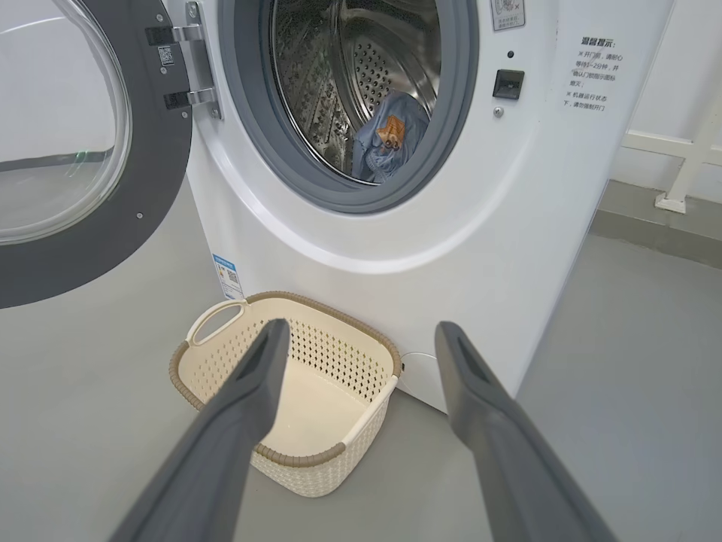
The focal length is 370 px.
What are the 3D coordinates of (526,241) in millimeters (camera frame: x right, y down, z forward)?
(156, -28, 348)

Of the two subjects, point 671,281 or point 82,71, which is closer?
point 82,71

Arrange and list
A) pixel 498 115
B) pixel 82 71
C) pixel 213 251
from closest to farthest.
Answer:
1. pixel 498 115
2. pixel 82 71
3. pixel 213 251

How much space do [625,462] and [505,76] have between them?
54.0cm

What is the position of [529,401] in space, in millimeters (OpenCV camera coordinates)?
(269, 209, 589)

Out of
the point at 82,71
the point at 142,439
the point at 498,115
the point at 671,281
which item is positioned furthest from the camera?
the point at 671,281

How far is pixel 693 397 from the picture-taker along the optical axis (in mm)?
601

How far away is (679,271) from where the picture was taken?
907 millimetres

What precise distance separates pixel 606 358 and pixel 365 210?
1.780 ft

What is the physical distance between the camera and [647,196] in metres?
1.014

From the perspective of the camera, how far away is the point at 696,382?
62.7 centimetres

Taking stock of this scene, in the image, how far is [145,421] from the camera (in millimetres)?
561

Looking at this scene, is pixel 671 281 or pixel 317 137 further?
pixel 671 281

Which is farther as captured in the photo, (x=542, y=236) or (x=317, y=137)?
(x=317, y=137)

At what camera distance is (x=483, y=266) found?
0.388m

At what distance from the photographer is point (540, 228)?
0.336 m

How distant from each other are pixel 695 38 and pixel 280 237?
1034 millimetres

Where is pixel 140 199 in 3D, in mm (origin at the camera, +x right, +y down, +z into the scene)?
(-298, -96, 485)

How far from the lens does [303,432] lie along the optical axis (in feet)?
1.796

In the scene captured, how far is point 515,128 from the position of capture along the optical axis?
321 millimetres

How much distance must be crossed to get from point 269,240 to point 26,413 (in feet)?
1.621

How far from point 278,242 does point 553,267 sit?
0.379 meters

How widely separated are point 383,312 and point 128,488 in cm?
41.7
